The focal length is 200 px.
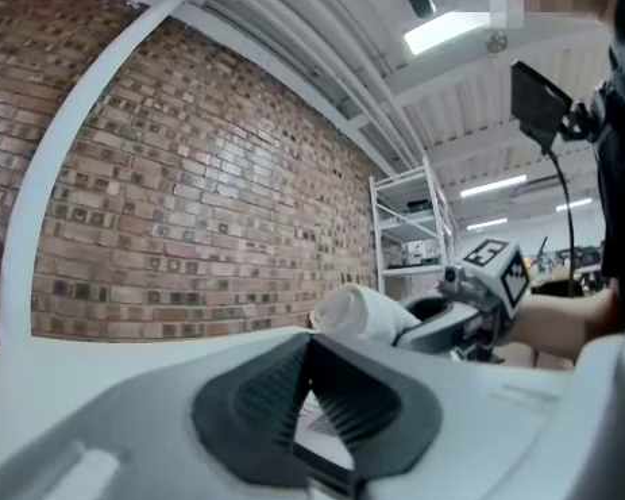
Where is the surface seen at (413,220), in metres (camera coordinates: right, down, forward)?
(0.901, -0.248, 1.716)

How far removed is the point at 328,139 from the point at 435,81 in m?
1.21

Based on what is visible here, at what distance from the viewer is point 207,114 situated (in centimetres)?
79.3

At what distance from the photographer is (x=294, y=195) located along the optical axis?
1196 millimetres

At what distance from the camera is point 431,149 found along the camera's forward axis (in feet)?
9.39

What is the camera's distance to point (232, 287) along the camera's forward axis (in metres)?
0.82

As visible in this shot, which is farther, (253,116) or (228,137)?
(253,116)

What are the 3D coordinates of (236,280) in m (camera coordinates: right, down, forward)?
(-0.326, 0.135, 0.843)

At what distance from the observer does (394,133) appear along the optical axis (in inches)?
81.56

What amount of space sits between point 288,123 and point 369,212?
115.7cm

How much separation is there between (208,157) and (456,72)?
2211 mm

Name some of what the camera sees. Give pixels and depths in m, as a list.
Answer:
- cloth (363,314): 0.178 m

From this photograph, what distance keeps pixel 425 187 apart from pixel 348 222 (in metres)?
1.01

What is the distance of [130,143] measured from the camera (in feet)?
1.77

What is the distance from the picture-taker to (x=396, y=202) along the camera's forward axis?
231.8cm

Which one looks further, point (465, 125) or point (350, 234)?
point (465, 125)

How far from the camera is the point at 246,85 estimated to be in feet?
3.23

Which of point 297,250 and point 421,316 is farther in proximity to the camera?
point 297,250
